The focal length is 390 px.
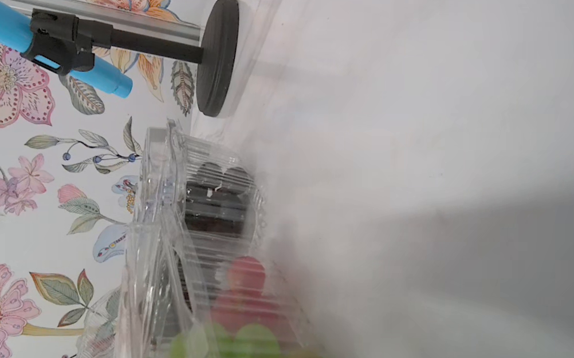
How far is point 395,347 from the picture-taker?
0.384ft

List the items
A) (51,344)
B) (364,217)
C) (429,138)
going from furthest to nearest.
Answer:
(51,344) → (364,217) → (429,138)

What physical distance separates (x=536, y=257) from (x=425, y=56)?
2.27 inches

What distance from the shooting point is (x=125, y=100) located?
0.620 metres

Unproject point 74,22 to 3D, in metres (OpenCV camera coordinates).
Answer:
(-0.202, -0.140, 0.344)

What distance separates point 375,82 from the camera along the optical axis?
0.139 meters

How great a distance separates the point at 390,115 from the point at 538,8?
0.146 ft

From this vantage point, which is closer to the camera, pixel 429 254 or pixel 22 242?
pixel 429 254

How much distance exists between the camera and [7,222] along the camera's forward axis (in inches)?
20.37

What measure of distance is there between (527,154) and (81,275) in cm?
61.2

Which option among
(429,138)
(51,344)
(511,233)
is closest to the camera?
(511,233)

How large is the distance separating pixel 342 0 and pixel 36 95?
1.896 ft

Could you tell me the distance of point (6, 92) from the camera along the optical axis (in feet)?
1.784

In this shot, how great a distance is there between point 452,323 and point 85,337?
600 millimetres

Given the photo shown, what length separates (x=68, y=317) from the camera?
21.08 inches

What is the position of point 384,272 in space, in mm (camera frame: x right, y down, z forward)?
(28, 27, 124)

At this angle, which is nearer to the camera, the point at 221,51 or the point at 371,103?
the point at 371,103

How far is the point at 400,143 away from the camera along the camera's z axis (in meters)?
0.123

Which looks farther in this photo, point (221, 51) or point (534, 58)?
point (221, 51)

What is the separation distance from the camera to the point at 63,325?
531 mm

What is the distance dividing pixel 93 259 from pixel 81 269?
0.023 meters

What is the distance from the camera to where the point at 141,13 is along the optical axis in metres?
0.615

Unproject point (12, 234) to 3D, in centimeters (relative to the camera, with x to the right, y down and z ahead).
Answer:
(-42.0, 7.8, 51.8)
